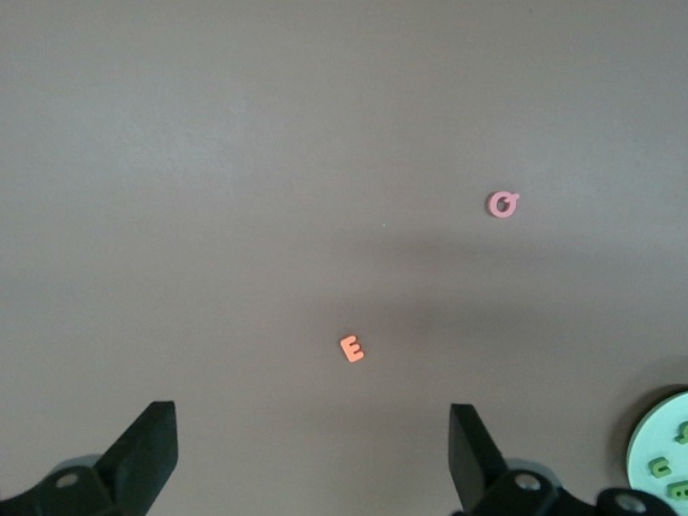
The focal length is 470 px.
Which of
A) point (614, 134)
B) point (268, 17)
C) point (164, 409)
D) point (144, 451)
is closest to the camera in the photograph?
point (144, 451)

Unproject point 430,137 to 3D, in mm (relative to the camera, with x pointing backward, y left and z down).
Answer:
(-570, -105, -147)

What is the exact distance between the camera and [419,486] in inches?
25.02

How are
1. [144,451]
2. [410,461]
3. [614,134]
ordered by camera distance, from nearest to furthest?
[144,451] → [614,134] → [410,461]

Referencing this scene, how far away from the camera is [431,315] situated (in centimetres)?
60.2

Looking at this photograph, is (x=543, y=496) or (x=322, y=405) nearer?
(x=543, y=496)

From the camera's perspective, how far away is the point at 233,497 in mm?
625

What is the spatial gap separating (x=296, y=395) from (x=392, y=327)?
0.503 ft

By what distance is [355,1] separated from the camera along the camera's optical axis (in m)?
0.543

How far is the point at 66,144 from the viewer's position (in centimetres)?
55.0

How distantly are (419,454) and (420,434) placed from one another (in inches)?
1.10

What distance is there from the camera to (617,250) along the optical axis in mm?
602

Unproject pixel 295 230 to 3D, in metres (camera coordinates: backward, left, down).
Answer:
(-0.578, 0.060, -0.034)

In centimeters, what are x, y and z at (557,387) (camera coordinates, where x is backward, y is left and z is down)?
(-62.5, -28.6, 17.4)

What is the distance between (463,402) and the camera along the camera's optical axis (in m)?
0.621

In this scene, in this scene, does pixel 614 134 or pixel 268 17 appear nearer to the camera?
pixel 268 17

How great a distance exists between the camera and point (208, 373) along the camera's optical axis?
0.599 metres

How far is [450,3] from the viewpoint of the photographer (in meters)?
0.549

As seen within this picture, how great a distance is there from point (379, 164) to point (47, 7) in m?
0.423

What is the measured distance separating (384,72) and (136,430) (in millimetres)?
516

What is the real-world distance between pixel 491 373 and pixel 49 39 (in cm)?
67.8

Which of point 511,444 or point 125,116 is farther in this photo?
point 511,444

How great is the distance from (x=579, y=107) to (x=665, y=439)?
0.465 metres
